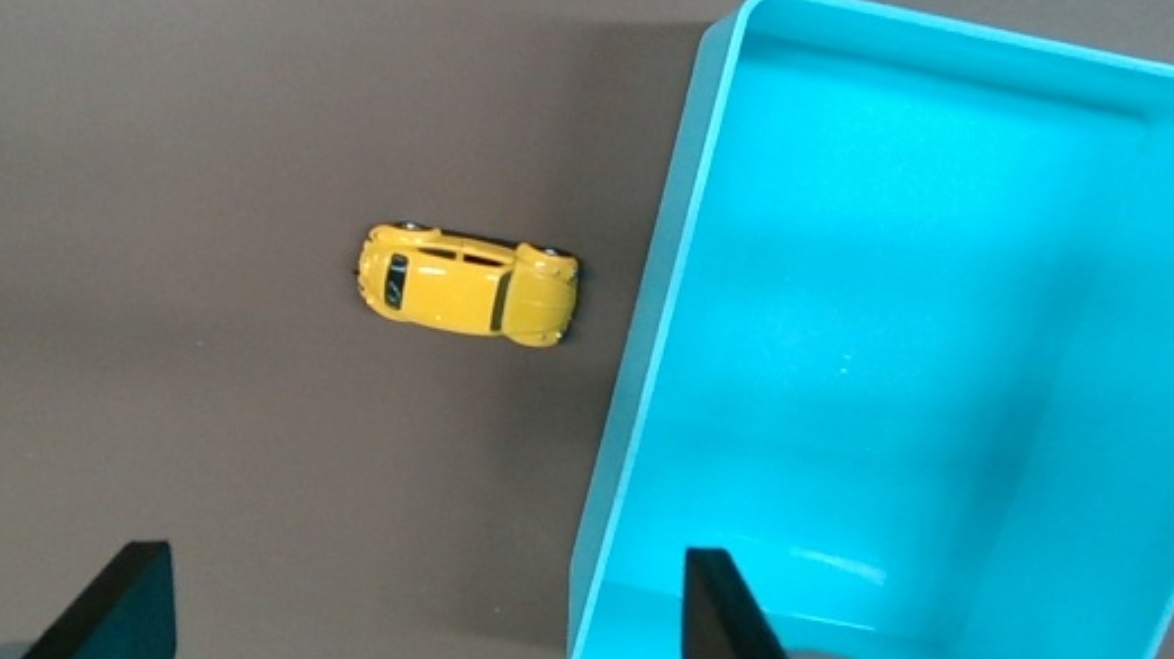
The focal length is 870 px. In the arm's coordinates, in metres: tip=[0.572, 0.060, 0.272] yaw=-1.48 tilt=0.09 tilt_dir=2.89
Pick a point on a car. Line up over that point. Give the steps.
Car: pixel (426, 275)
Where the gripper would land: (481, 272)
Gap right in the image ≈ -0.025 m
Gap up in the image ≈ -0.002 m
Image right, in the arm's axes = (cos(yaw), sin(yaw)) = (cos(-1.48), sin(-1.48)) = (0.091, -0.996)
Image up, in the arm's axes = (-sin(yaw), cos(yaw)) = (0.996, 0.091)
Move = gap right × image right + gap up × image up = -0.025 × (0.091, -0.996) + (-0.002) × (0.996, 0.091) = (-0.004, 0.025) m
New position = tip + move = (0.572, 0.060) + (-0.004, 0.025) = (0.568, 0.085) m
Length of the move = √((-0.004)² + 0.025²) = 0.025 m
Lined up to begin with (within 0.02 m)? 0.025 ≥ 0.02, so no
